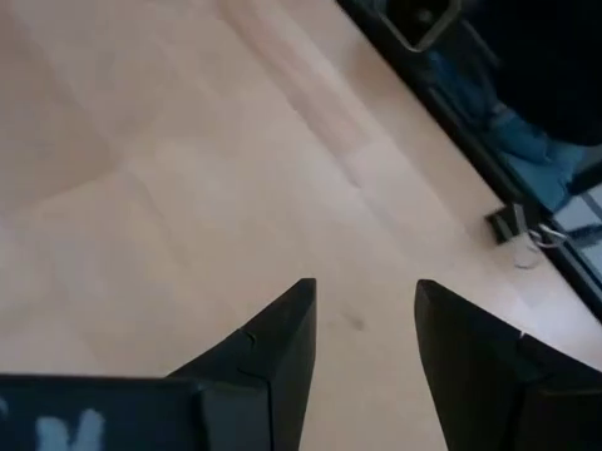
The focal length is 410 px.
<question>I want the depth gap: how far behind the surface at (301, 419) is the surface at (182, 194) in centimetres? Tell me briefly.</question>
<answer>By about 9.6 cm.</answer>
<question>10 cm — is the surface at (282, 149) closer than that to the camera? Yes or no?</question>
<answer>no</answer>
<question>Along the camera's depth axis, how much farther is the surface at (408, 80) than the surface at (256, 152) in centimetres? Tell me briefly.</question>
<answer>6.7 cm behind.</answer>
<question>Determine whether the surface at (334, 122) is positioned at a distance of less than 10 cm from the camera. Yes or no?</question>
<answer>no</answer>
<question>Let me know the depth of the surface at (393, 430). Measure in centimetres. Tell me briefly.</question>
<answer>It's roughly 16.5 cm from the lens.</answer>
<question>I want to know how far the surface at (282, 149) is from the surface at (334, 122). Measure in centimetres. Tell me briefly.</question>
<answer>4.1 cm or so.</answer>
